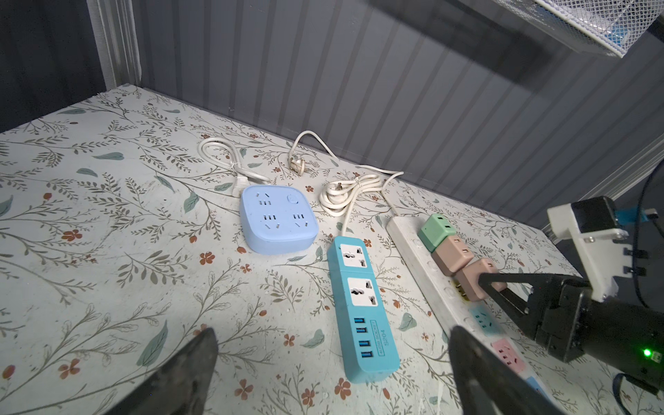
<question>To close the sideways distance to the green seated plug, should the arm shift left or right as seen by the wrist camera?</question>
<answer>right</answer>
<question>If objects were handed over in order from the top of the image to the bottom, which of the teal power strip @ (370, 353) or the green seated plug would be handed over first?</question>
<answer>the green seated plug</answer>
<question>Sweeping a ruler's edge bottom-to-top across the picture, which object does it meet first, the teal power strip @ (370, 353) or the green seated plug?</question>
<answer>the teal power strip</answer>
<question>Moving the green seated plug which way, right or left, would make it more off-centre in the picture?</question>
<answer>right</answer>
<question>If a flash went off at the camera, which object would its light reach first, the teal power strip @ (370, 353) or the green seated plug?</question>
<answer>the teal power strip</answer>
